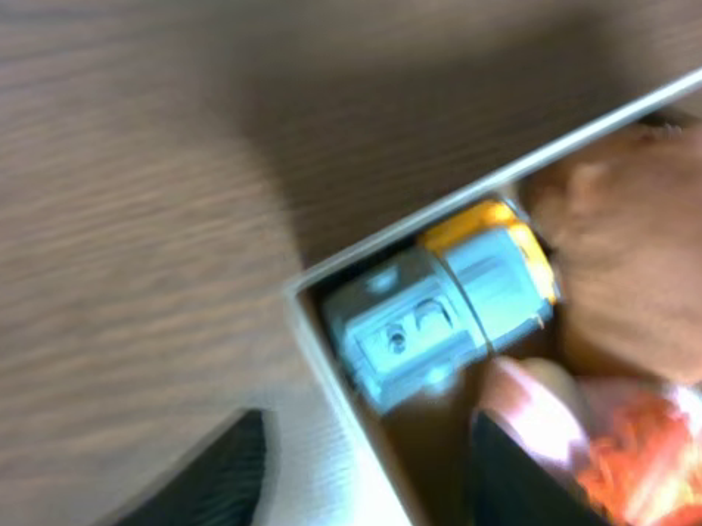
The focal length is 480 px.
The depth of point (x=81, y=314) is 24.5 cm.
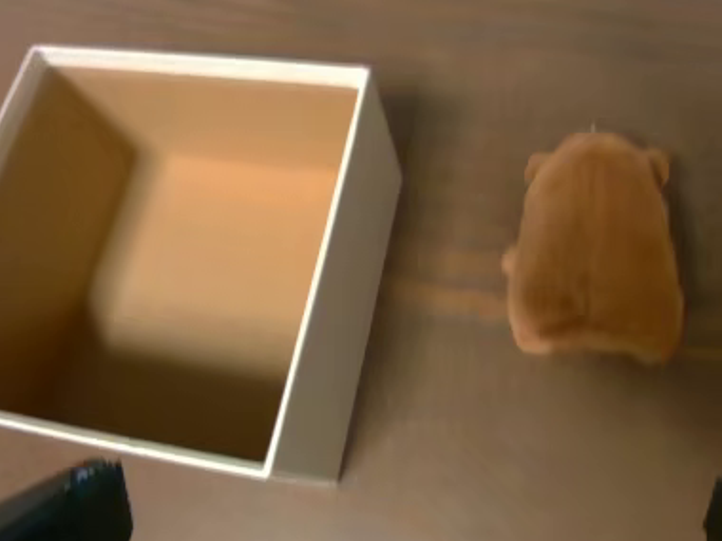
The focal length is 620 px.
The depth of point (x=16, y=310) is 34.4 cm.
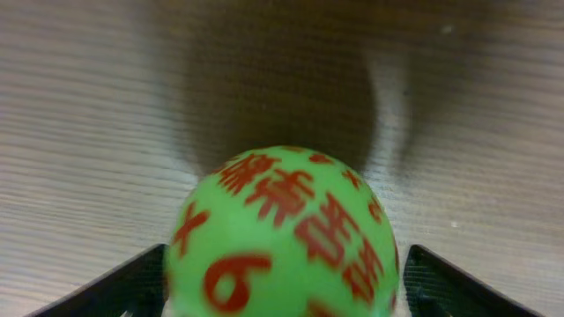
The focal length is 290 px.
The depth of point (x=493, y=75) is 8.7 cm.
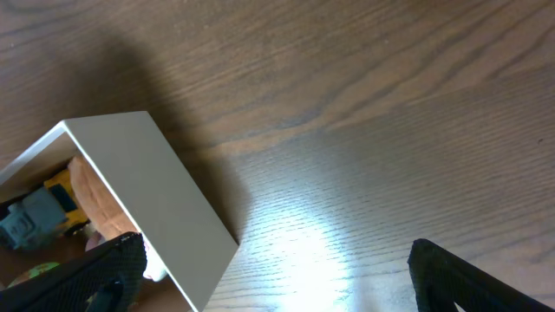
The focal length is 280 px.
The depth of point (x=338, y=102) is 27.0 cm.
